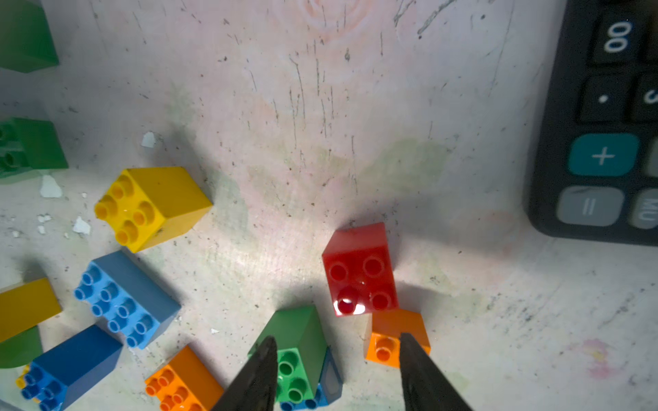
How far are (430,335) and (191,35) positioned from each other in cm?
23.3

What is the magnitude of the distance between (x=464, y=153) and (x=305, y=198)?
0.313 ft

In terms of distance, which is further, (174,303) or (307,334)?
(174,303)

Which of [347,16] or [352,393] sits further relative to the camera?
[352,393]

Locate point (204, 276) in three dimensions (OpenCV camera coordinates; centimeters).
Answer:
(-9.6, 4.5, 17.4)

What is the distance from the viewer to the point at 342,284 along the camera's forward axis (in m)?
0.113

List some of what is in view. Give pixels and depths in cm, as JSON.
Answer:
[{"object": "orange square brick", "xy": [392, 341], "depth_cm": 12.7}, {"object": "red square brick", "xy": [360, 271], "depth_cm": 11.1}, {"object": "green square brick", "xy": [299, 352], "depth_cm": 12.0}, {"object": "table", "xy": [320, 124], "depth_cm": 13.9}, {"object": "yellow square brick", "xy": [153, 206], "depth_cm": 12.5}, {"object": "light blue oblong brick", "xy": [124, 298], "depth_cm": 16.7}]

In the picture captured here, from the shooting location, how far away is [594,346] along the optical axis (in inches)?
5.35

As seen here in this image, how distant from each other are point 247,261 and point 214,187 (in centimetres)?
5.3

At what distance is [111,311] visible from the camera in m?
0.171

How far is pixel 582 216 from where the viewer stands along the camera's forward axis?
11.1 centimetres

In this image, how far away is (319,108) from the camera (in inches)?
5.43

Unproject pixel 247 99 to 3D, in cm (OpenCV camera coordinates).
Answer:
(-5.3, -6.6, 14.4)

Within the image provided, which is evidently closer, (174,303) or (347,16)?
(347,16)

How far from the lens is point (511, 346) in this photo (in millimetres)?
144

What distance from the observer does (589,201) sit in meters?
0.110

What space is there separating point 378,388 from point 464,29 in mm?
214

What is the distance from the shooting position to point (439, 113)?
0.418 ft
